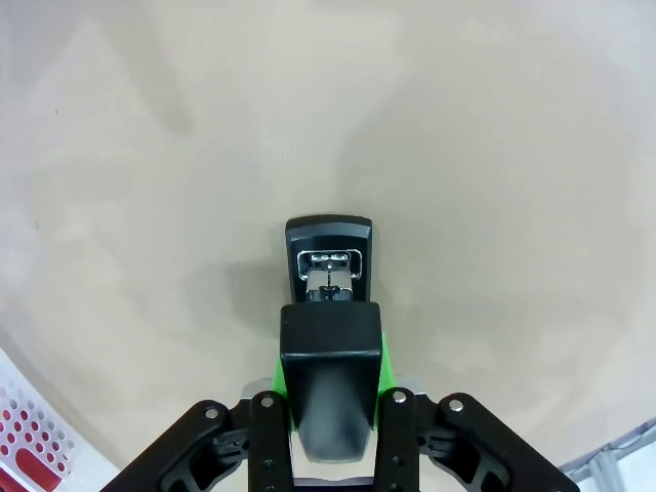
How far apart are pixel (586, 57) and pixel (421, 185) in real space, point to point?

0.088 m

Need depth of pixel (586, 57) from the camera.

0.106 m

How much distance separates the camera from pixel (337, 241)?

0.137 m

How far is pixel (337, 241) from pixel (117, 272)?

0.106 m

